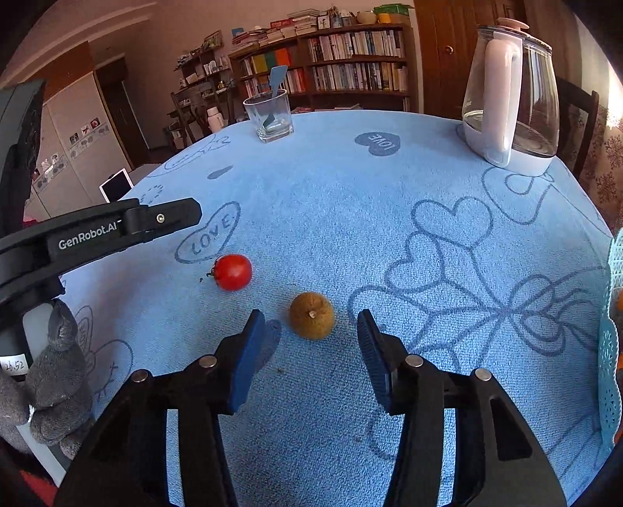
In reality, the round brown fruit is 2.4 centimeters wide.
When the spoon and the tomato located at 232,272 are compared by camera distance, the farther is the spoon.
